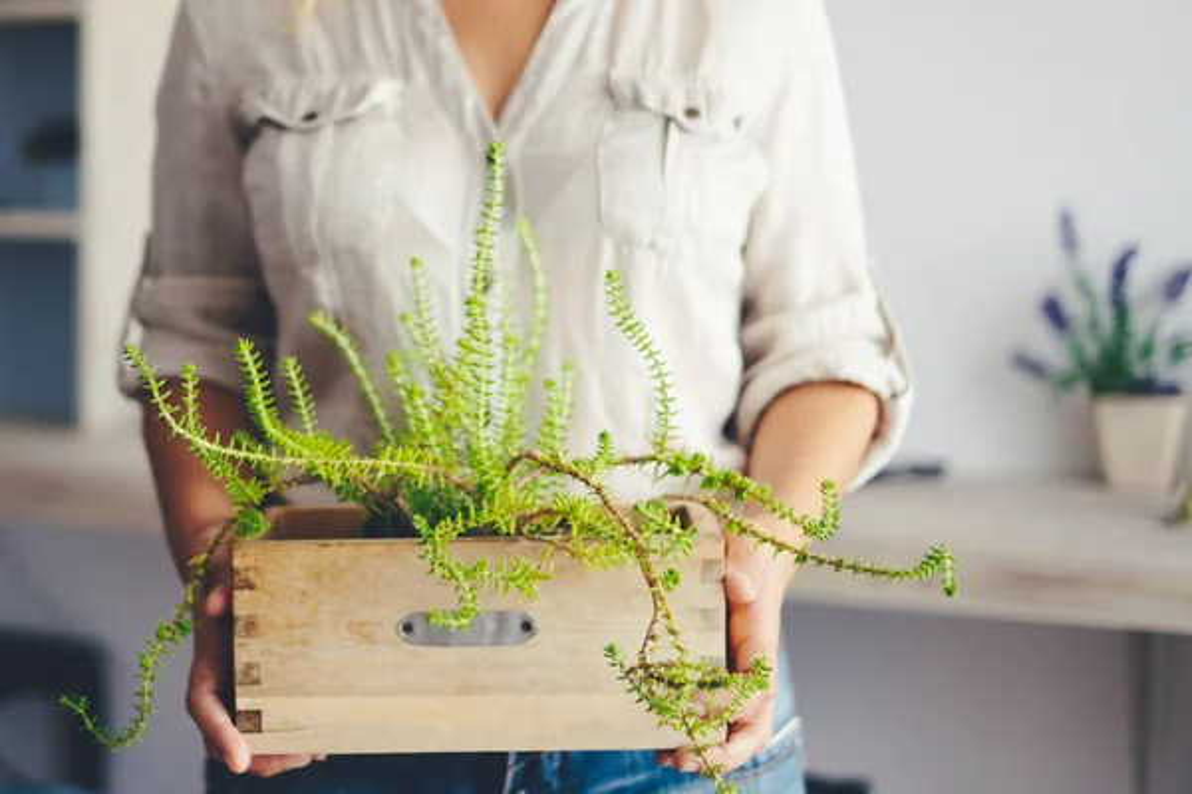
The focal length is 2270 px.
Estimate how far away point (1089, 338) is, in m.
2.549
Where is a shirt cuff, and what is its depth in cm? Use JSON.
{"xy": [839, 370], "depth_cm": 147.8}
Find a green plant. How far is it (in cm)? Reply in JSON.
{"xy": [491, 479], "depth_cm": 124.5}
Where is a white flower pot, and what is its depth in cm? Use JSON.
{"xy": [1141, 441], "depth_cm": 245.4}
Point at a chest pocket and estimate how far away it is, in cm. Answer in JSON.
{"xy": [320, 165], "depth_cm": 151.9}
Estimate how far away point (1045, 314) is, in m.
2.517
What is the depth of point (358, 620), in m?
1.253
